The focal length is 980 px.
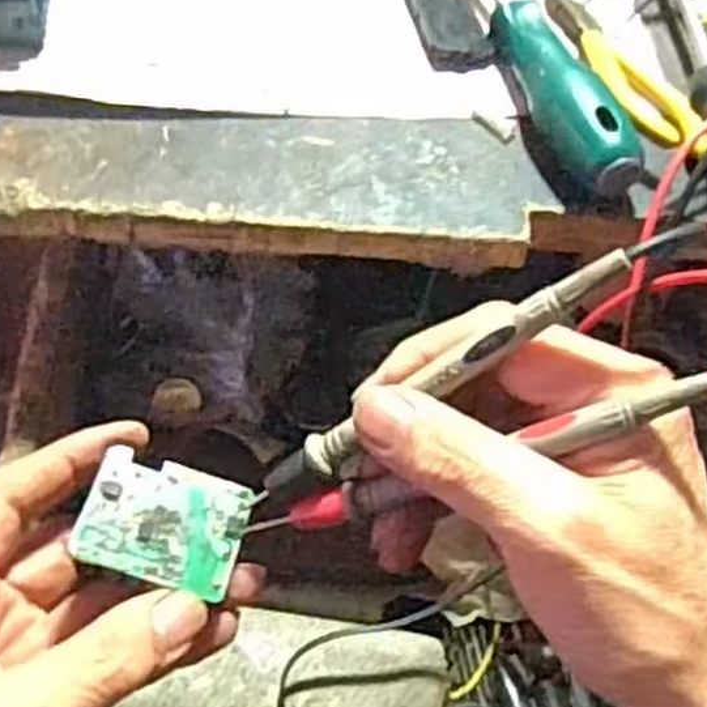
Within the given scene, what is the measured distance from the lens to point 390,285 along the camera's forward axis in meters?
0.467

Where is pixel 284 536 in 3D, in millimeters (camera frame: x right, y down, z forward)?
(-30, 77, 435)

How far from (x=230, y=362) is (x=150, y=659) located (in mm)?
160

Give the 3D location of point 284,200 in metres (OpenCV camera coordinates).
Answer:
(-0.024, -0.053, 0.338)

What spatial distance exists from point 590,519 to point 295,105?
18.7cm

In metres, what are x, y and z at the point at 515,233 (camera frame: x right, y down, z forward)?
(0.057, -0.042, 0.342)

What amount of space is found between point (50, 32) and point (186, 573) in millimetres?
208

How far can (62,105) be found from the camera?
35.0 centimetres

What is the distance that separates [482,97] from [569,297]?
5.31 inches

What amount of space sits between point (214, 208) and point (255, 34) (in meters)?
0.092

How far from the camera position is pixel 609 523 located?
26.5 cm

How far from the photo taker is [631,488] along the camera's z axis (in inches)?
10.75

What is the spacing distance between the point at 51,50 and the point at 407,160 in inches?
5.58

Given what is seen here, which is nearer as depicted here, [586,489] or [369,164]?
[586,489]

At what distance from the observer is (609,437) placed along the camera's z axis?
273 millimetres

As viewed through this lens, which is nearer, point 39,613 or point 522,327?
point 522,327

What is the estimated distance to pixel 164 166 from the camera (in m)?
0.342

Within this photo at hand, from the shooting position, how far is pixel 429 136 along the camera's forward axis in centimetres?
36.1

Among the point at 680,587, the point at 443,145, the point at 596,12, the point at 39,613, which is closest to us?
the point at 680,587

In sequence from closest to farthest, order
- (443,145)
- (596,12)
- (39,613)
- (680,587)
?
1. (680,587)
2. (39,613)
3. (443,145)
4. (596,12)

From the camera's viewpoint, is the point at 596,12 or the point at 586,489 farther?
the point at 596,12

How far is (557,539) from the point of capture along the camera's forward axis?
0.262 metres

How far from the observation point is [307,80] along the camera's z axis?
36.9 cm
